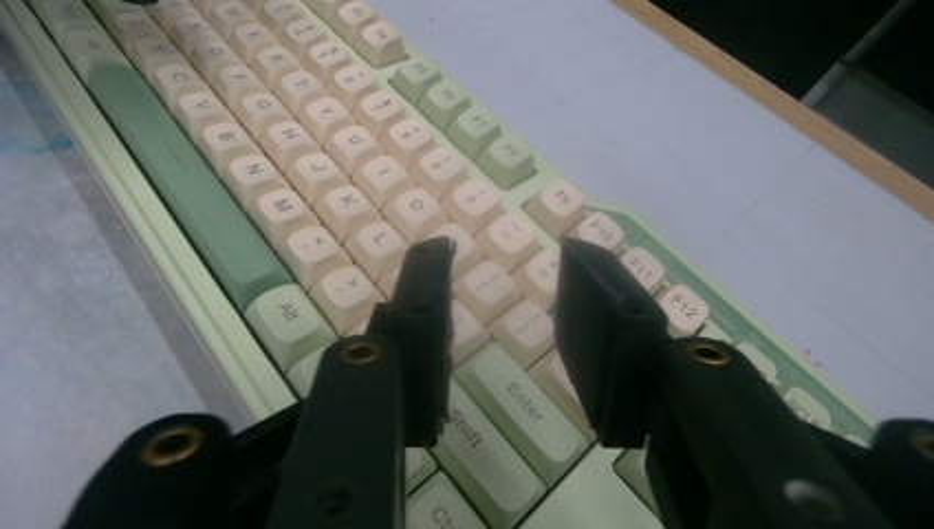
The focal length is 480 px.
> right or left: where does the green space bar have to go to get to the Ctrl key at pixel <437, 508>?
right
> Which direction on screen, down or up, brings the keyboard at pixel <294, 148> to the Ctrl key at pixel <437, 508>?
down
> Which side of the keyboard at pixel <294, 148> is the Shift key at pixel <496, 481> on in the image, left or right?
right
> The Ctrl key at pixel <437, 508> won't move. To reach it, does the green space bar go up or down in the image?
down
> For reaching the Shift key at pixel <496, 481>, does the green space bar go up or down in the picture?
down
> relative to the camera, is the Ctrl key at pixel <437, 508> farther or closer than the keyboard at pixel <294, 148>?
closer
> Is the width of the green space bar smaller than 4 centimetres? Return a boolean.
True
